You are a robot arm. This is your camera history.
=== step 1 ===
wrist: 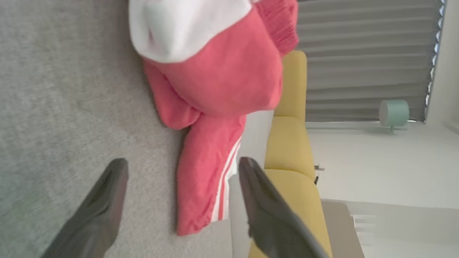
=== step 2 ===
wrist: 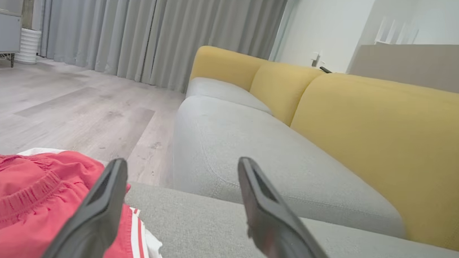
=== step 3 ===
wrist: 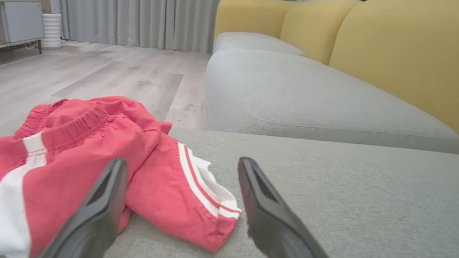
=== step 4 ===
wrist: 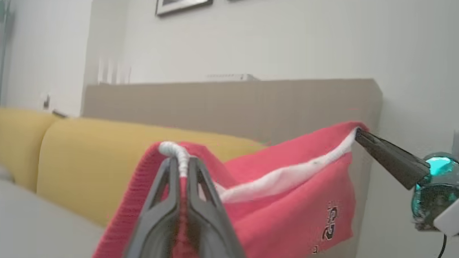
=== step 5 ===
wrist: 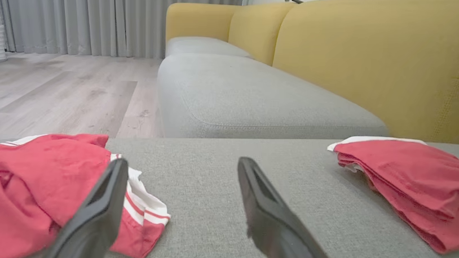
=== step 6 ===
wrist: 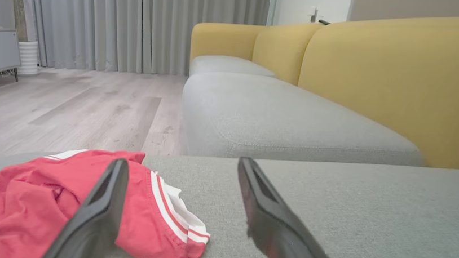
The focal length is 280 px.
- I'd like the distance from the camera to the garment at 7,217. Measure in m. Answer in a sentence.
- The z-distance from the camera to the garment at 7,217 is 0.22 m.
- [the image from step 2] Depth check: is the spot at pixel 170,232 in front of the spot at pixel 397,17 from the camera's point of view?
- Yes
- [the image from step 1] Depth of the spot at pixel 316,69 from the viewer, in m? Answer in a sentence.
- The estimated depth of the spot at pixel 316,69 from the camera is 3.63 m.
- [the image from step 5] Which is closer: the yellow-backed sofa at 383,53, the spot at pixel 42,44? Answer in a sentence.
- The nearer to the camera, of the yellow-backed sofa at 383,53 and the spot at pixel 42,44, is the yellow-backed sofa at 383,53.
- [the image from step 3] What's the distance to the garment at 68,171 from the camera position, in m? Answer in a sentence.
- Looking through the camera, the garment at 68,171 is about 0.18 m away.
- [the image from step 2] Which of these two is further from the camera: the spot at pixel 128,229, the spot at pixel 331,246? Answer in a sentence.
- Of the spot at pixel 128,229 and the spot at pixel 331,246, the more distant from the viewpoint is the spot at pixel 331,246.
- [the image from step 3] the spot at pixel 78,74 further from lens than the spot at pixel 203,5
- No
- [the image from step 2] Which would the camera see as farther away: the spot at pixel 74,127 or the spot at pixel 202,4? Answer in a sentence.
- Of the spot at pixel 74,127 and the spot at pixel 202,4, the more distant from the viewpoint is the spot at pixel 202,4.
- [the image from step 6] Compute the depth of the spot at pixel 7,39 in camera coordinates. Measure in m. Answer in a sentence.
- The spot at pixel 7,39 appears at a camera distance of 2.19 m.
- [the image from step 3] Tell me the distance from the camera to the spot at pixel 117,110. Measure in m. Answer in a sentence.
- Measured from the camera, the spot at pixel 117,110 is 0.30 m away.
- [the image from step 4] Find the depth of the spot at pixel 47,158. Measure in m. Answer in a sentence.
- The estimated depth of the spot at pixel 47,158 from the camera is 1.17 m.
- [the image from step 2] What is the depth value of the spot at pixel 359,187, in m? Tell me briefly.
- The spot at pixel 359,187 sits 0.82 m from the camera.
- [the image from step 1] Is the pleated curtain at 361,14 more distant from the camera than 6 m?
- No
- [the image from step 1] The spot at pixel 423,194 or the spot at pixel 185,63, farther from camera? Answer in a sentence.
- Of the spot at pixel 423,194 and the spot at pixel 185,63, the more remote from the camera is the spot at pixel 423,194.
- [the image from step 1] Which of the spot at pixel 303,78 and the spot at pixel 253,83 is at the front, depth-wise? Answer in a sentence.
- When the spot at pixel 303,78 and the spot at pixel 253,83 are compared by distance to the camera, the closer is the spot at pixel 253,83.
